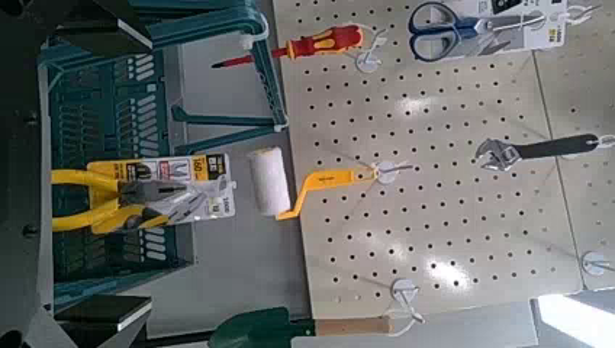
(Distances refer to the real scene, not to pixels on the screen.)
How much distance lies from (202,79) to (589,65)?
617mm

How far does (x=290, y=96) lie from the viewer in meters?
0.49

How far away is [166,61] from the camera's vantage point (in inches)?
14.80

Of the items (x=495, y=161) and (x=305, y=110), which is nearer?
(x=495, y=161)

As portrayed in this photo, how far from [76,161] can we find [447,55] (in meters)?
0.48

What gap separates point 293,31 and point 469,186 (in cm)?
36.4

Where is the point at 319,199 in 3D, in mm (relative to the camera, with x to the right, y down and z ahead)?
(16, 35, 470)

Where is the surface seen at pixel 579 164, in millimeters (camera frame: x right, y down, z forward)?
(411, -18, 472)

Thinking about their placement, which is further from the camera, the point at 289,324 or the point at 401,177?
the point at 401,177

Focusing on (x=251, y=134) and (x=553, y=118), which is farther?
(x=553, y=118)

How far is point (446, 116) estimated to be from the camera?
48.1 centimetres

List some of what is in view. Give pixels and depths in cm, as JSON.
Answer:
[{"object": "crate", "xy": [116, 87], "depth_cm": 38.4}]

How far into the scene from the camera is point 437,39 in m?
0.42

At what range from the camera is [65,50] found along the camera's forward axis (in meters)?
0.16

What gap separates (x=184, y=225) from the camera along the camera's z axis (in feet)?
1.12

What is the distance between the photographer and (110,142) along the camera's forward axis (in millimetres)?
363

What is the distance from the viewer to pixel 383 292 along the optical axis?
1.495 feet

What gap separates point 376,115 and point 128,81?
0.34m
